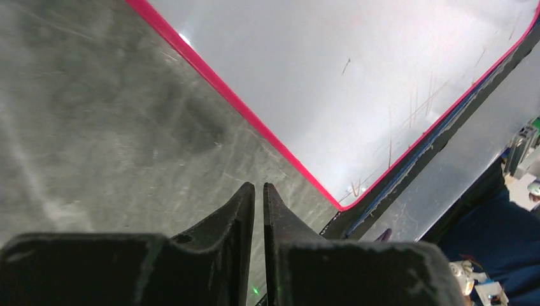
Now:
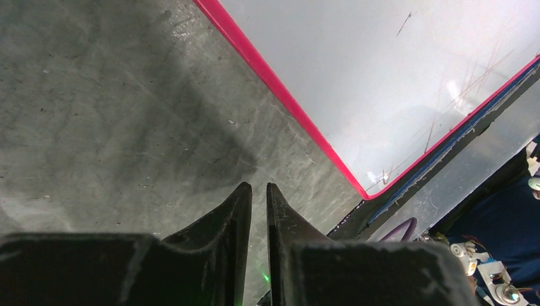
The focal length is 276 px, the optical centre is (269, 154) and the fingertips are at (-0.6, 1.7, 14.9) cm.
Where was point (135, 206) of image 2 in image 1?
[140, 212]
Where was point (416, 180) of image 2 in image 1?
[386, 193]
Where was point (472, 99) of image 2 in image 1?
[423, 120]
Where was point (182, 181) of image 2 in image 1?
[178, 191]
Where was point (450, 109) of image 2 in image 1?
[404, 129]
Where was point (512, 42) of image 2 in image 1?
[445, 74]
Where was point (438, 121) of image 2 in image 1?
[395, 139]
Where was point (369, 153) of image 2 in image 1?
[335, 167]
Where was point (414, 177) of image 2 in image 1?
[385, 190]
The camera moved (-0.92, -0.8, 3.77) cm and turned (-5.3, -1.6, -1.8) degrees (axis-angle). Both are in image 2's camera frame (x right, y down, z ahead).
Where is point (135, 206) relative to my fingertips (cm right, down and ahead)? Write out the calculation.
Same point in image 1: (140, 212)
Lens distortion: small
Without the rotation = (140, 212) rotated by (5.3, 1.6, 1.8) degrees = (150, 181)
Disparity in y = 181 - 206 = -25 px
Pixels from centre = 181 - 154 = 27 px
Depth = (focal length * move down - pixels from centre * move ahead) / disparity = (276 * (-0.8) - 27 * 3.77) / (-25) = (-220.8 - 101.79) / (-25) = -322.59 / (-25) = 12.9 cm
Right of the camera = (x - centre x) * depth / focal length = (135 - 269) * 12.9 / 276 = -6.3 cm
Down from the camera = (y - centre y) * depth / focal length = (206 - 154) * 12.9 / 276 = 2.4 cm
Offset = (right, down, depth) - fingertips = (-6.3, 2.4, 12.9) - (-0.6, 1.7, 14.9) = (-5.7, 0.7, -2.0) cm
Between the fingers? no
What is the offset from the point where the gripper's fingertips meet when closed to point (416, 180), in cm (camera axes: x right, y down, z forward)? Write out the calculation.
Same point in image 1: (386, 193)
Lens distortion: small
Without the rotation = (386, 193) rotated by (5.3, 1.6, 1.8) degrees = (393, 171)
Disparity in x = 393 - 416 = -23 px
Pixels from centre = 393 - 269 = 124 px
Depth = (focal length * move right - pixels from centre * move ahead) / disparity = (276 * (-0.92) - 124 * 3.77) / (-23) = (-253.92 - 467.48) / (-23) = -721.4 / (-23) = 31.4 cm
Right of the camera = (x - centre x) * depth / focal length = (416 - 269) * 31.4 / 276 = 16.7 cm
Down from the camera = (y - centre y) * depth / focal length = (180 - 154) * 31.4 / 276 = 3.0 cm
Offset = (right, down, depth) - fingertips = (16.7, 3.0, 31.4) - (-0.6, 1.7, 14.9) = (17.3, 1.3, 16.5) cm
Between the fingers? no
